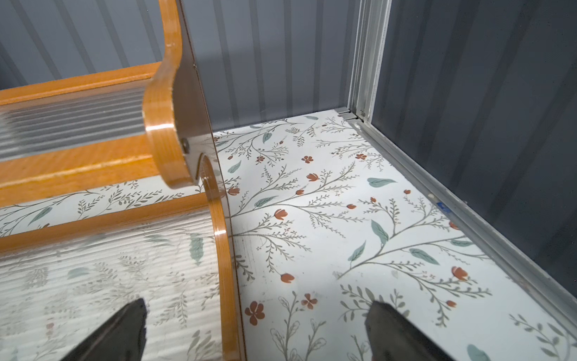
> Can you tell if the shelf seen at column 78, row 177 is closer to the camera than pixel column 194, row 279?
yes
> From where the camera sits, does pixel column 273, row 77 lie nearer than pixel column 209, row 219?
no
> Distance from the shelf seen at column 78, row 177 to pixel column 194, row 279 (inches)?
6.0 inches
